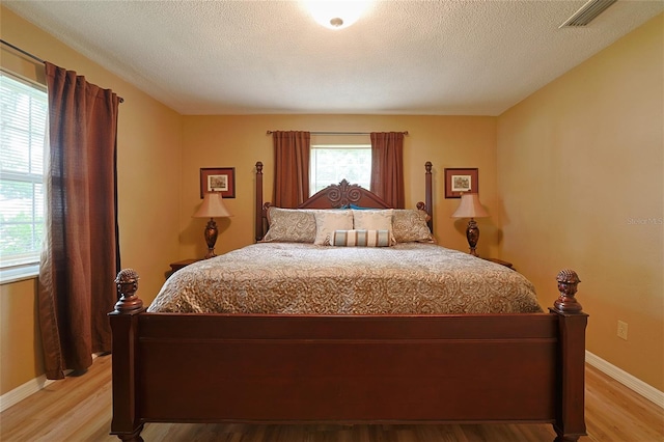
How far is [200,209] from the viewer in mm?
3484

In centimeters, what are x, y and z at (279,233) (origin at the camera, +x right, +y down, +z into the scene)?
(-54, 13, 313)

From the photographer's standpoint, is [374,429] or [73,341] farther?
[73,341]

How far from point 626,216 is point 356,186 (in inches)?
94.1

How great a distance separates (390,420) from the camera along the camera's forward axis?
1399 millimetres

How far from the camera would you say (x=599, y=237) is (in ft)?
7.67

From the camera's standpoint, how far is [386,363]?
139cm

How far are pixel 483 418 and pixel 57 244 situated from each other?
9.02 ft

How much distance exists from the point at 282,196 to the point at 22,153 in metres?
2.28

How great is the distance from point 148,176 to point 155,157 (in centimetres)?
26

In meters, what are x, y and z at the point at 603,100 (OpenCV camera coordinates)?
(2.06, -0.92, 2.31)

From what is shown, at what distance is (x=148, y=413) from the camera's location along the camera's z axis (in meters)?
1.42

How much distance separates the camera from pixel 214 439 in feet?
5.16

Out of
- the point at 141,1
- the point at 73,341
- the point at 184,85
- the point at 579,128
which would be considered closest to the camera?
the point at 141,1

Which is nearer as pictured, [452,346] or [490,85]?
[452,346]

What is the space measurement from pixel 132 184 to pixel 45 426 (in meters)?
2.00

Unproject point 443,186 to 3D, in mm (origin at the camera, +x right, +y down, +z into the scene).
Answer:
(1413, -440, 3861)

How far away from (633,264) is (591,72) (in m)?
1.51

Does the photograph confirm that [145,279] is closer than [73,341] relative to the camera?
No

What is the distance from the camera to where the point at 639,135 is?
2037 millimetres

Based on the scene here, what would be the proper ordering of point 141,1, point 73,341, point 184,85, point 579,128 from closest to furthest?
1. point 141,1
2. point 73,341
3. point 579,128
4. point 184,85

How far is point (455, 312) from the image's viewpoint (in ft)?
4.84

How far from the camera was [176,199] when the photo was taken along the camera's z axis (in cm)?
379
